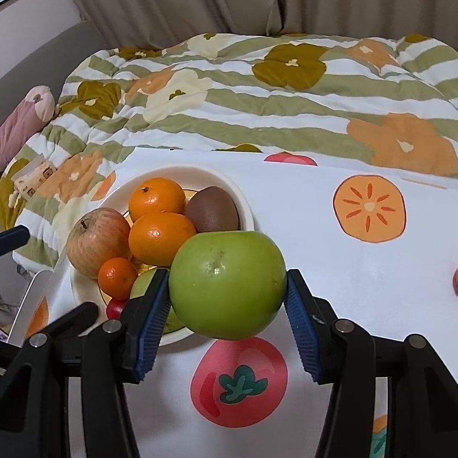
Q: In this image, is the green apple near <228, 278> narrower than 90 mm? True or false?
A: True
Q: Between the green apple near <228, 278> and the tangerine near <117, 274>, which is at greater depth?
A: The tangerine
Q: As seen in the photo, which lies farther from the camera: the kiwi or the orange fruit near <157, 236>?
A: The kiwi
